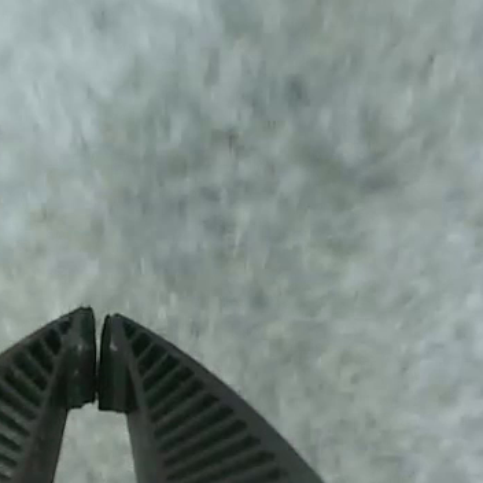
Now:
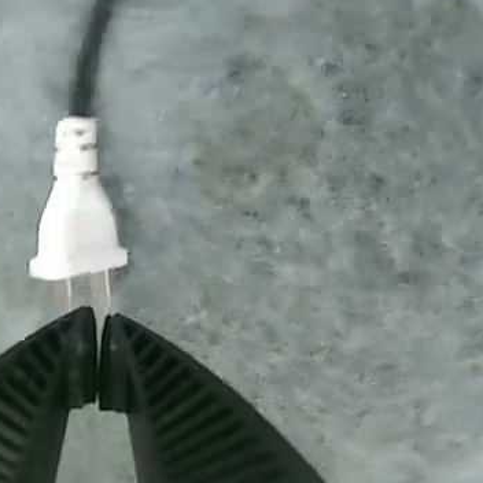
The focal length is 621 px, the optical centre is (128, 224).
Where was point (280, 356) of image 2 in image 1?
[290, 317]
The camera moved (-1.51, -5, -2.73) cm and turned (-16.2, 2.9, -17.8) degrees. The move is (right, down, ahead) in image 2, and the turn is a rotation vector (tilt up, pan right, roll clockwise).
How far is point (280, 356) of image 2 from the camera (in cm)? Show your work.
Match in image 1: (290, 317)
Lens distortion: small
Corrected for the turn = (290, 317) rotated by (16.2, -2.9, 17.8) degrees = (247, 182)
Disparity in y = 182 - 356 = -174 px
Pixels from centre = 182 - 224 = -42 px
Depth = (focal length * move down - pixels from centre * move ahead) / disparity = (621 * (-5) - (-42) * (-2.73)) / (-174) = (-3105 - 114.66) / (-174) = -3219.66 / (-174) = 18.5 cm
